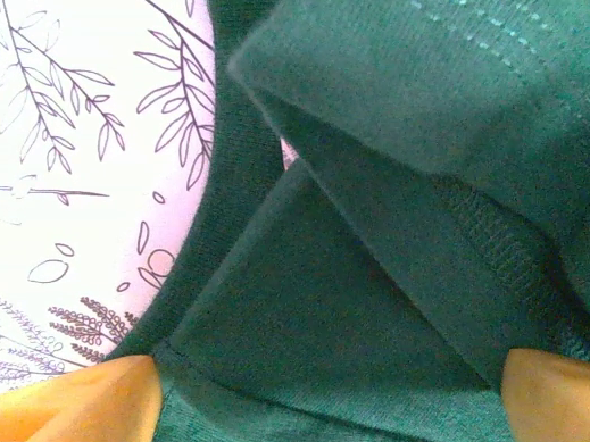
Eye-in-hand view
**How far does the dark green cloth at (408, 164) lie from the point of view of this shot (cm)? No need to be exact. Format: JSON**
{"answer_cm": 8}

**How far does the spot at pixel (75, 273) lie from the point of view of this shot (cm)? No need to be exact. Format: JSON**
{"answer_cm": 10}

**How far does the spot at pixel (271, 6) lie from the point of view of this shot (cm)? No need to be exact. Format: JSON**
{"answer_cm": 8}

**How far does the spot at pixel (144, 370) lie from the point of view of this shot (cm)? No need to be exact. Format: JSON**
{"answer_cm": 9}

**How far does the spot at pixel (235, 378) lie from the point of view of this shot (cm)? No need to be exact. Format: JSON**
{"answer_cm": 10}

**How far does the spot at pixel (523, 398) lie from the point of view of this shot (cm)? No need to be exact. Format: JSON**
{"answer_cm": 8}

